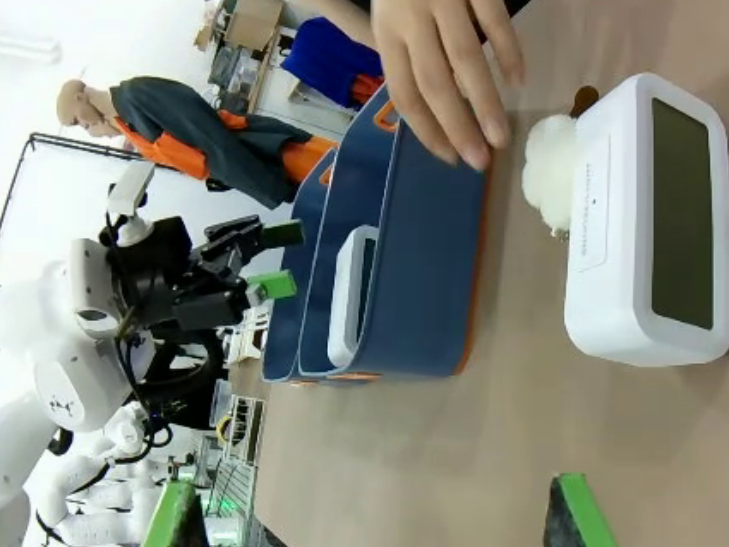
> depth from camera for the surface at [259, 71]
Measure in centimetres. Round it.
403
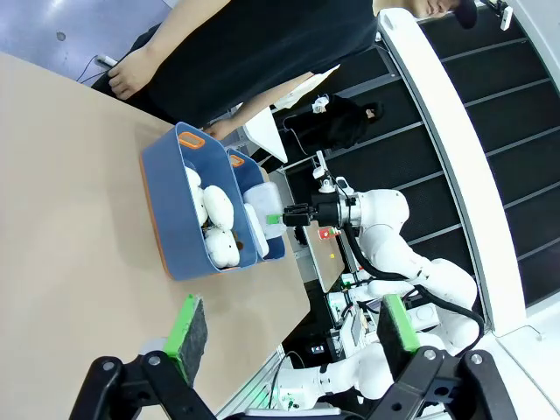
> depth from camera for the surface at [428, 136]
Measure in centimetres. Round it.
446
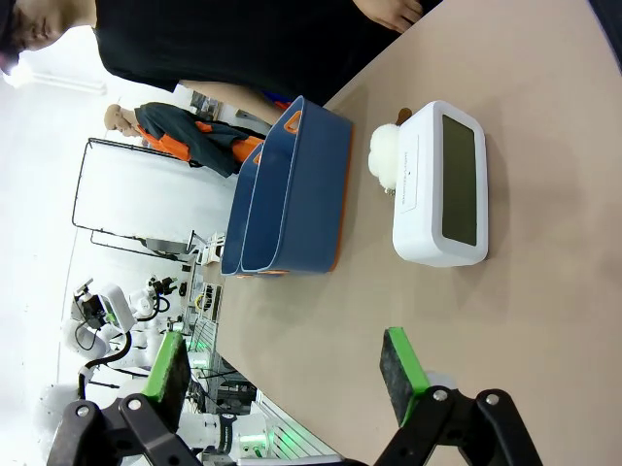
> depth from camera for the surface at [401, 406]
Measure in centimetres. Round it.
11
